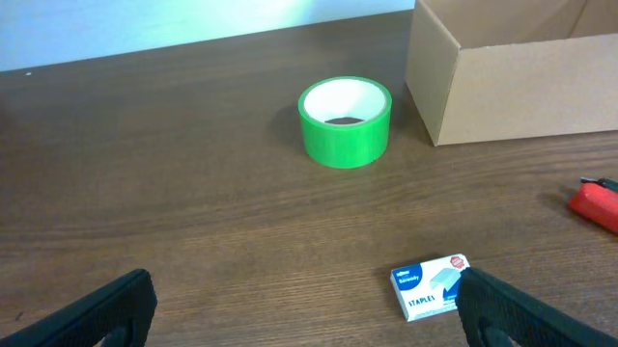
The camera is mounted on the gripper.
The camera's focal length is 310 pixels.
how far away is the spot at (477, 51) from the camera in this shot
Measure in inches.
Maybe 9.5 inches.

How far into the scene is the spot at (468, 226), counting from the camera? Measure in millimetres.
I'd estimate 251 millimetres.

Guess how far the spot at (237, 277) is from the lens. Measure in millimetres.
The depth is 242 millimetres.

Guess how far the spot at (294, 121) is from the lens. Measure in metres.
About 0.370 metres from the camera.

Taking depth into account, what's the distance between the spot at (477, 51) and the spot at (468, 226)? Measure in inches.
It's about 5.4 inches.

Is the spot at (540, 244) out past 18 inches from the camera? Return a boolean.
False

